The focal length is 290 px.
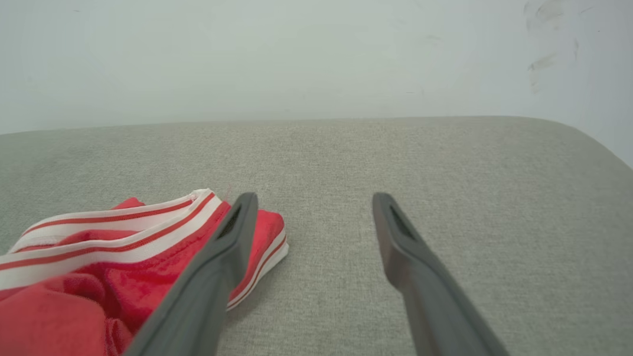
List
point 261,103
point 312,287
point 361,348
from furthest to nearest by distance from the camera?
point 261,103
point 312,287
point 361,348

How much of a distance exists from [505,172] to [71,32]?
30.39 inches

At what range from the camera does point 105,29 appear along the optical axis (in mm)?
533

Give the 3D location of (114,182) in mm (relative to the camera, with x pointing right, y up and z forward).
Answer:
(-229, -5, 316)

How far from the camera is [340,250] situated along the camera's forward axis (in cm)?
22.9

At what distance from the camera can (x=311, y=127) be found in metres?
0.41

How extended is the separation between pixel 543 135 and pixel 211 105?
58.2 centimetres

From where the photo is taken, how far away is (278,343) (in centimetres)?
17.9

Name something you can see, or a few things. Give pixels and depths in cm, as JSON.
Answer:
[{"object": "pale wall", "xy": [287, 46], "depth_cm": 53.4}]

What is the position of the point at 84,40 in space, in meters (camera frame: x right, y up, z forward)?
(-0.459, 0.273, 0.547)

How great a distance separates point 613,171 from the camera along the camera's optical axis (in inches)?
12.26

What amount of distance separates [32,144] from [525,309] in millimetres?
659

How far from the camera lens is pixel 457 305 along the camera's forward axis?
64 mm

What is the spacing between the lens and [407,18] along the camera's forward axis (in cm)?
49.5

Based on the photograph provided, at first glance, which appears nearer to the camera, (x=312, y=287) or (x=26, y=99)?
(x=312, y=287)

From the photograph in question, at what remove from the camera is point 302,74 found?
1.845 ft

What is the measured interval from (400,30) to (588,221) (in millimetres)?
405

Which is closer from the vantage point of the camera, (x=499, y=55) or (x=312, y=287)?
(x=312, y=287)
